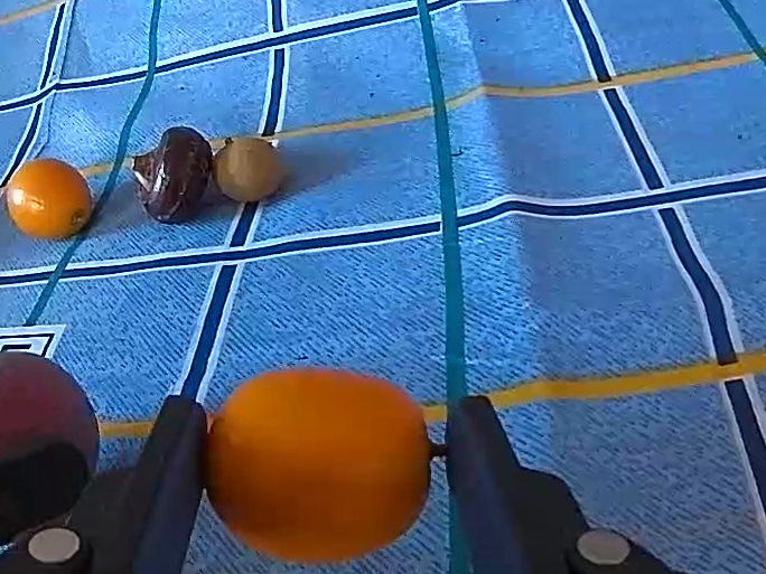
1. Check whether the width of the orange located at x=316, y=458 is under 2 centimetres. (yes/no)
No
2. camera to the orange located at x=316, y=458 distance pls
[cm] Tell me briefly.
Somewhere near 10.4 centimetres.
